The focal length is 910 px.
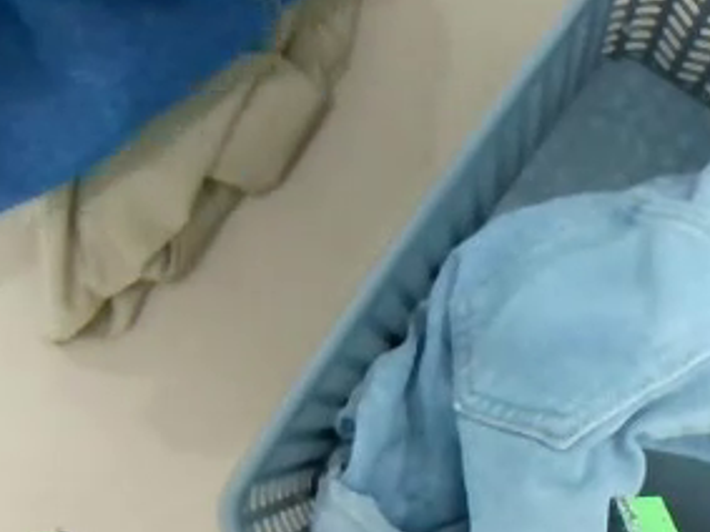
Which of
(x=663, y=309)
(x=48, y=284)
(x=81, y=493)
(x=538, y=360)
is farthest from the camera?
(x=81, y=493)

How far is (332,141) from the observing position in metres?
0.464

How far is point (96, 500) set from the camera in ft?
1.488

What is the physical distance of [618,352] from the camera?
0.287 metres

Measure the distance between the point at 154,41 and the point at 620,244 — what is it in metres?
0.202

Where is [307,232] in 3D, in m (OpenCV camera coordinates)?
(-0.024, -0.017, 0.459)

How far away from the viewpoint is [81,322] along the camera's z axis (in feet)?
1.435

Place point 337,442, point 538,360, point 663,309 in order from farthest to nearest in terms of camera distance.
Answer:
point 337,442 → point 538,360 → point 663,309

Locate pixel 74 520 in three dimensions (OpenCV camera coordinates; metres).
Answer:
(-0.152, 0.131, 0.454)

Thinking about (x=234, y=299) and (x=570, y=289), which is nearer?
(x=570, y=289)

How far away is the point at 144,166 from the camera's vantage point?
414 millimetres

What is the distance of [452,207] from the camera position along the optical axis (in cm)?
35.3

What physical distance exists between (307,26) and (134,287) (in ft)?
0.517

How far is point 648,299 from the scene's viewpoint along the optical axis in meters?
0.299

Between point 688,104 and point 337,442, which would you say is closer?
point 337,442

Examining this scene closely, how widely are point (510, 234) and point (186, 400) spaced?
0.614ft

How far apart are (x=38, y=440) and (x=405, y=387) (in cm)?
21.2

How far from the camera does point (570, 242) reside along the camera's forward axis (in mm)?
367

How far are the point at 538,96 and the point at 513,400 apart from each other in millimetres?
129

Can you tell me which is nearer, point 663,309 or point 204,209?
point 663,309

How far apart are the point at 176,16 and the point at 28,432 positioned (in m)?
0.242

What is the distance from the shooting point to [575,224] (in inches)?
14.96

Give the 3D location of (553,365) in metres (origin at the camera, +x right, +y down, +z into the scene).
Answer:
(0.068, 0.034, 0.305)
